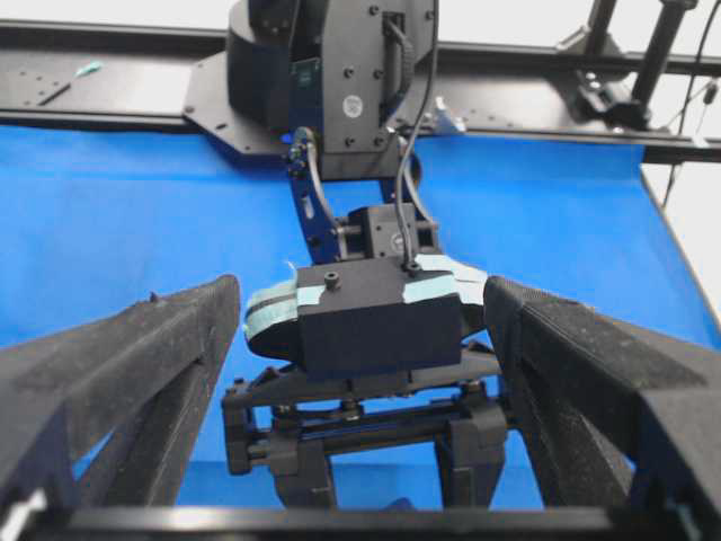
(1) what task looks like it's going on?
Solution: no clear task, nothing's being held
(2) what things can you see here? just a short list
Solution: robot arm, gripper fingers, blue covering, black rails, bits of light green tape
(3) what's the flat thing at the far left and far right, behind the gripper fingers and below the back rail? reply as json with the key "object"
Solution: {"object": "blue sheet covering the table"}
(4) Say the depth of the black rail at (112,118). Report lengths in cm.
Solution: 61.9cm
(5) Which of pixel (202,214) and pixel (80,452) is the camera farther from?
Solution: pixel (202,214)
